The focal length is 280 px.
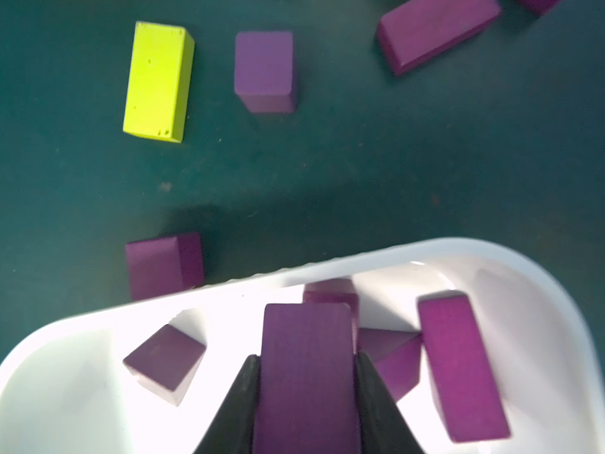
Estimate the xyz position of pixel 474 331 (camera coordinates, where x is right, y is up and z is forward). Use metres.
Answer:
(0.089, -0.050, 0.149)

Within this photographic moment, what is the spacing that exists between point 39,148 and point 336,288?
0.207 metres

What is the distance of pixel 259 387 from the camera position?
7.9 cm

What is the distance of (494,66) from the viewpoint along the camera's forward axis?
0.164 m

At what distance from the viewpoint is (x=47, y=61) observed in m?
0.176

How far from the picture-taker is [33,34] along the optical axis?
17.6cm

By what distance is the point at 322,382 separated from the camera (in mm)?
79

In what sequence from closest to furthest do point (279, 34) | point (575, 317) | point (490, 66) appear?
point (575, 317)
point (279, 34)
point (490, 66)

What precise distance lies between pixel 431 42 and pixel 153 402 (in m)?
0.259

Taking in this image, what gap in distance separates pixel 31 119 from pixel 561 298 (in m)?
0.297

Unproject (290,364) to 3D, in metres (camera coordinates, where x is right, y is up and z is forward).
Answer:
(-0.003, -0.036, 0.081)

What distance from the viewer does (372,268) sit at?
0.351 ft

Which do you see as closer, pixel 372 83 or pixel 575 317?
pixel 575 317

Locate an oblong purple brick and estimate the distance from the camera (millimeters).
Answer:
(306, 332), 85 millimeters

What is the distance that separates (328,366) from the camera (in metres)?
0.081

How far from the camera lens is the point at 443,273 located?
168 mm

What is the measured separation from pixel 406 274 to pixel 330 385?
0.107 m
